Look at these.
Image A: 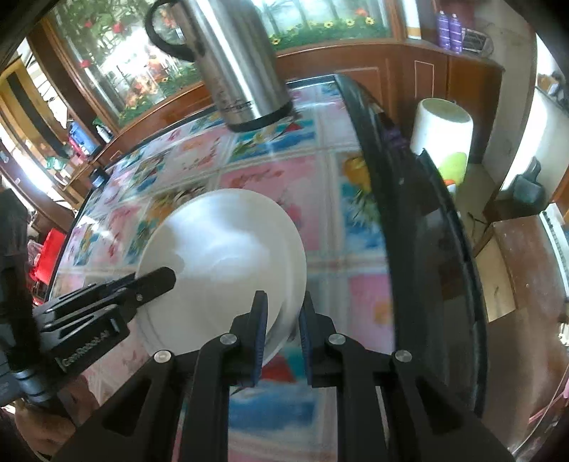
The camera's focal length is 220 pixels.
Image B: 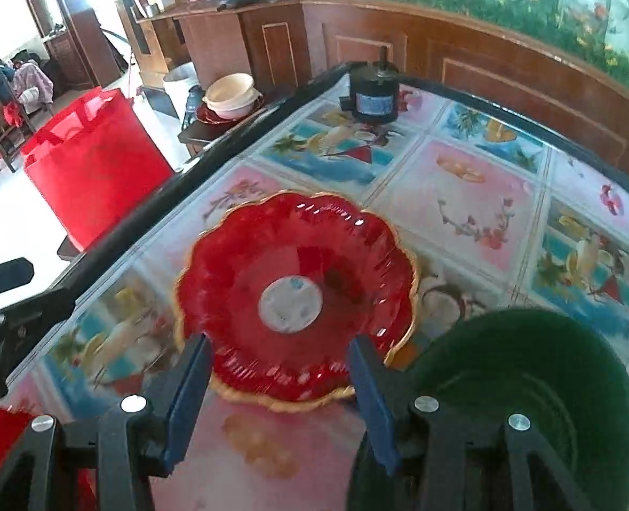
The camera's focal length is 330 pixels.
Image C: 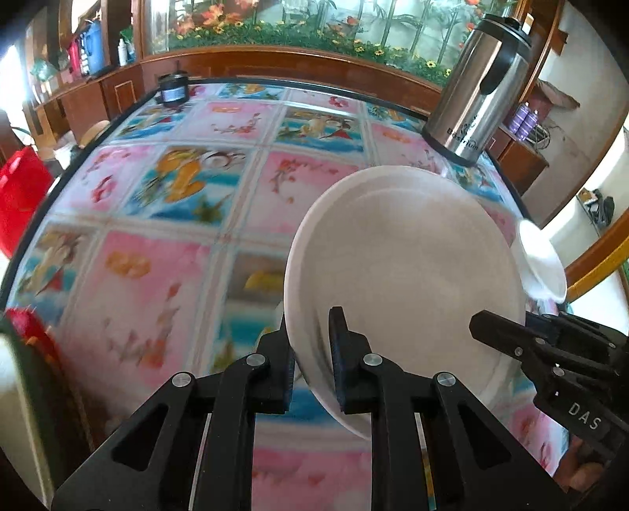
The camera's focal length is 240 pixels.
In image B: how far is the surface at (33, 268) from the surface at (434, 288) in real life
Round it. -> 27 centimetres
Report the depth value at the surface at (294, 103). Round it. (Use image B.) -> 39 centimetres
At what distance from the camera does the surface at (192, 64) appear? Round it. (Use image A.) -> 82 centimetres
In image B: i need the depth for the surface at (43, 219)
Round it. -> 144 centimetres
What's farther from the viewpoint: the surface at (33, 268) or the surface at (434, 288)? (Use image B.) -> the surface at (434, 288)
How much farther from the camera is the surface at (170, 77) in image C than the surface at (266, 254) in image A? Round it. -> 13 centimetres
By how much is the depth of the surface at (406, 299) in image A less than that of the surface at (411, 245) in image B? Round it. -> 12 centimetres
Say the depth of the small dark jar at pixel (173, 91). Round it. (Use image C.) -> 30 centimetres
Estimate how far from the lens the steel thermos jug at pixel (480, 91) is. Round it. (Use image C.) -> 24 centimetres
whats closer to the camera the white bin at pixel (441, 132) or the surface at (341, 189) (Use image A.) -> the surface at (341, 189)
